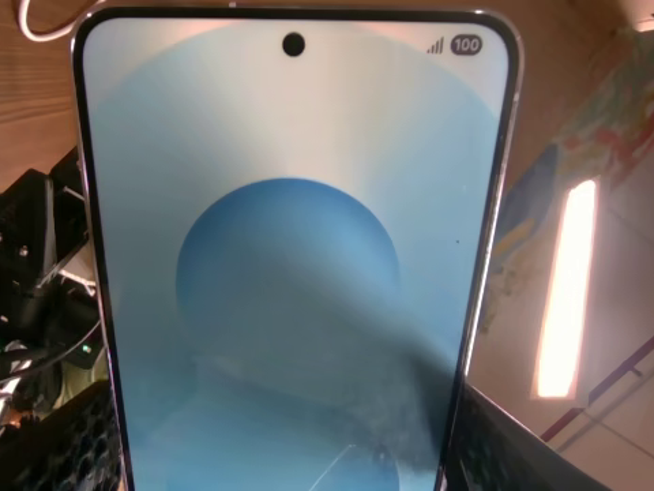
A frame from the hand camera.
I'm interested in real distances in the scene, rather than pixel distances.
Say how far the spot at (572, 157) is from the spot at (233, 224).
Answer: 263.6 cm
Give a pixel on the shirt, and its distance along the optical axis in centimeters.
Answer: The camera can't see the shirt from here.
